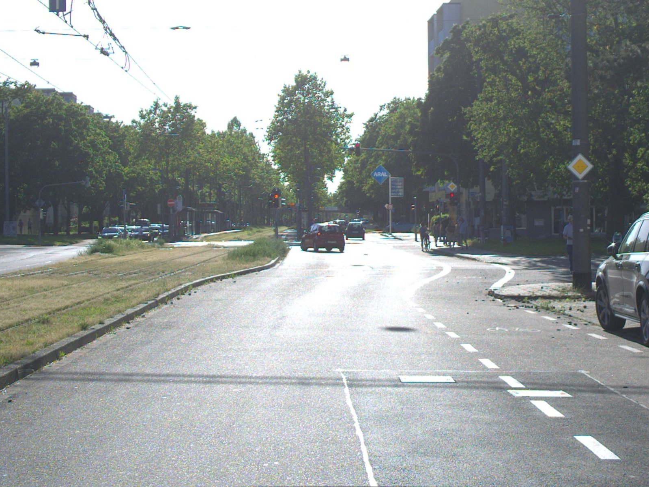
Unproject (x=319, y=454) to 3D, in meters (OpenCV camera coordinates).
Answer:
(-0.03, 1.36, 9.04)

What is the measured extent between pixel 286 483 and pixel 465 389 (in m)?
5.02

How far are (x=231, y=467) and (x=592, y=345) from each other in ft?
33.8

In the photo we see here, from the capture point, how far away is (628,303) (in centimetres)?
1965

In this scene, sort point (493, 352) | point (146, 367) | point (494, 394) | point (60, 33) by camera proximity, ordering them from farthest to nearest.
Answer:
point (60, 33)
point (493, 352)
point (146, 367)
point (494, 394)

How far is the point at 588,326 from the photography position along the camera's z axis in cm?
2148

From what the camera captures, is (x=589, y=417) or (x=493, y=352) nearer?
(x=589, y=417)

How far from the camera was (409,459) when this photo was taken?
29.4 feet

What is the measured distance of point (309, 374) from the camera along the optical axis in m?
14.0

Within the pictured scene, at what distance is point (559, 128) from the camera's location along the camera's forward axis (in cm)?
5382

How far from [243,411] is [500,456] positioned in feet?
9.11

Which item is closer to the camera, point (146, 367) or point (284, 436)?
point (284, 436)

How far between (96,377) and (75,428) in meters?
3.46

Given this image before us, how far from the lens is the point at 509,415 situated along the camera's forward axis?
1103cm

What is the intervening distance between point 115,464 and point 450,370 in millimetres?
6522

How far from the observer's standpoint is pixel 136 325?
2023 cm

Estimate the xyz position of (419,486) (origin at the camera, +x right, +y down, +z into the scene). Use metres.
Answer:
(0.54, 1.38, 7.93)

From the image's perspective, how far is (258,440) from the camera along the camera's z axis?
9.62m

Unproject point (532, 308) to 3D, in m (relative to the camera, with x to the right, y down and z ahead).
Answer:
(3.97, 1.23, 26.46)

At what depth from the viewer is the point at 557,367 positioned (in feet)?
49.3

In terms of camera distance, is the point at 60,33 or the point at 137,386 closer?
the point at 137,386

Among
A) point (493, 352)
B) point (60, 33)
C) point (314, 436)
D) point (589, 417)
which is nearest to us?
point (314, 436)

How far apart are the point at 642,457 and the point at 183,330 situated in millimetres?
11254
